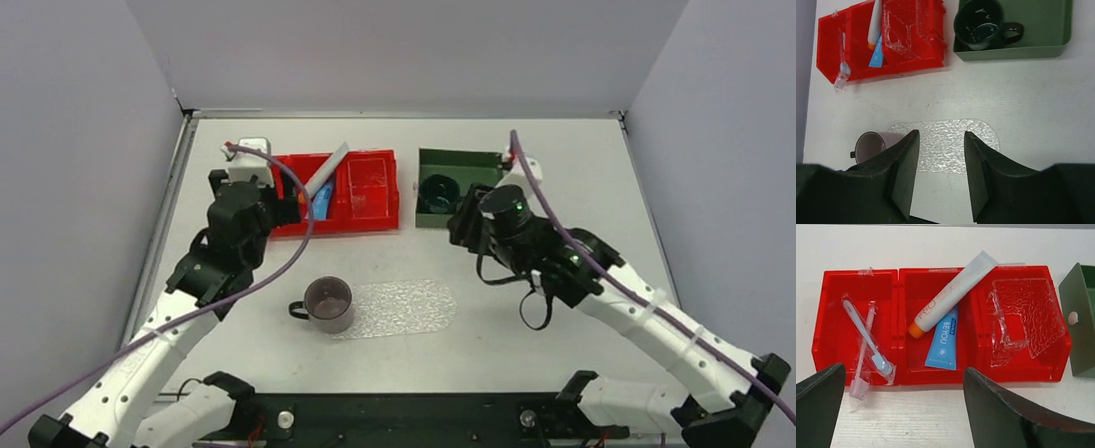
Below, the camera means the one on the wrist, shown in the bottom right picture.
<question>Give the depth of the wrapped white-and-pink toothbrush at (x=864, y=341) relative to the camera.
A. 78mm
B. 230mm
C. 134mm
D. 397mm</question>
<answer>D</answer>
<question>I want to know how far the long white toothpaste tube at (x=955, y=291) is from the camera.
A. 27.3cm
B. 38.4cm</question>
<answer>B</answer>
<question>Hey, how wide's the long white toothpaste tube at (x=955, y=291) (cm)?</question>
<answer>3.2cm</answer>
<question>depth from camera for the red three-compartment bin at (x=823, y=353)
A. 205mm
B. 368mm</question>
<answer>B</answer>
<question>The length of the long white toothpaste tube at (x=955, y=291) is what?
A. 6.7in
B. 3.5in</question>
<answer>A</answer>
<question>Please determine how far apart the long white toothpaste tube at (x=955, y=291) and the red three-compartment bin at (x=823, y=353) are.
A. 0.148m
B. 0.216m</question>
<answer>B</answer>
